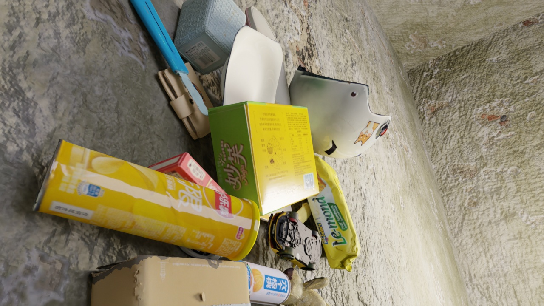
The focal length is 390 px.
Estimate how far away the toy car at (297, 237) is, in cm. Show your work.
Edge pixels: (269, 218), (319, 263)
Actual size parallel to the image plane ~ 11.0 cm
Size in the image = sqrt((319 - 269)**2 + (263 - 218)**2) = 67 px
Depth = focal length * actual size / size in the image = 390 * 11.0 / 67 = 64.0 cm
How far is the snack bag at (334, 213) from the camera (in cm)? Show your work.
Edge pixels: (315, 156), (351, 268)
Actual size parallel to the image plane ~ 24.7 cm
Size in the image = sqrt((351 - 315)**2 + (268 - 156)**2) = 118 px
Depth = focal length * actual size / size in the image = 390 * 24.7 / 118 = 81.6 cm
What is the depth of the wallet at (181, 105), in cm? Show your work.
Edge pixels: (168, 68), (204, 136)
Actual size parallel to the image plane ~ 12.0 cm
Size in the image = sqrt((204 - 168)**2 + (136 - 68)**2) = 77 px
Depth = focal length * actual size / size in the image = 390 * 12.0 / 77 = 60.8 cm
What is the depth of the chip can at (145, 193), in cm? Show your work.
Edge pixels: (46, 174), (255, 242)
Actual size parallel to the image plane ~ 22.6 cm
Size in the image = sqrt((255 - 46)**2 + (242 - 174)**2) = 220 px
Depth = focal length * actual size / size in the image = 390 * 22.6 / 220 = 40.1 cm
